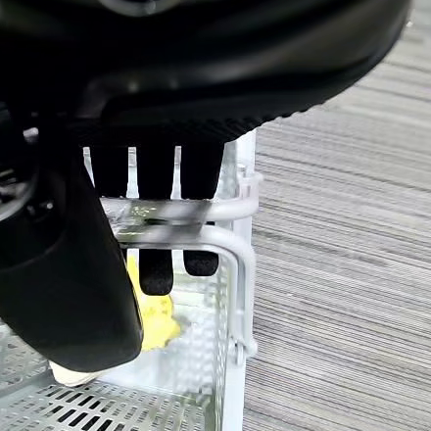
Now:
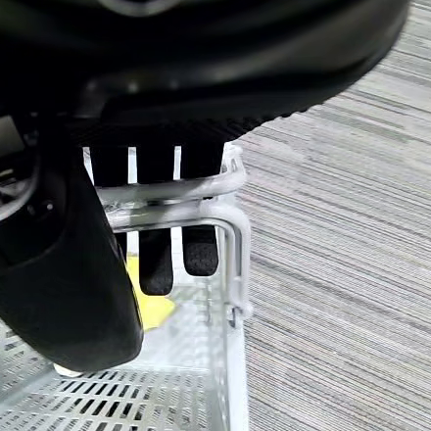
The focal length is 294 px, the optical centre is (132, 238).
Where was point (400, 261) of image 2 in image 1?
[344, 205]
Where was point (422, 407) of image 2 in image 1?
[376, 337]
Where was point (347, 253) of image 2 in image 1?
[295, 205]
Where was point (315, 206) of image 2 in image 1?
[263, 165]
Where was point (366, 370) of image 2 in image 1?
[321, 310]
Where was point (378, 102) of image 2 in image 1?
hidden
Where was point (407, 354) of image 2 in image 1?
[357, 289]
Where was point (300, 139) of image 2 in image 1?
hidden
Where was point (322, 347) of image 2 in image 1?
[279, 294]
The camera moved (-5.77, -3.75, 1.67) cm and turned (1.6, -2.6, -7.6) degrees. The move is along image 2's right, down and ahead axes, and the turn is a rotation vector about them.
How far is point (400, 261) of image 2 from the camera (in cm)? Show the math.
Match in image 1: (344, 205)
Lens distortion: small
Without the rotation = (344, 205) rotated by (-1.6, 2.6, 7.6) degrees = (367, 242)
Disparity in x = 367 − 400 = -33 px
Pixels from centre = 367 − 132 = 235 px
Depth = (focal length × move right − pixels from centre × move ahead) ÷ disparity = (294 × (-5.77) − 235 × 1.67) ÷ (-33) = (-1696.38 − 392.45) ÷ (-33) = -2088.83 ÷ (-33) = 63.3 cm
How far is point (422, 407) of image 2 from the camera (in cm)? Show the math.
Match in image 1: (376, 337)
Lens distortion: too large to triangulate
Depth ≈ 50.6 cm
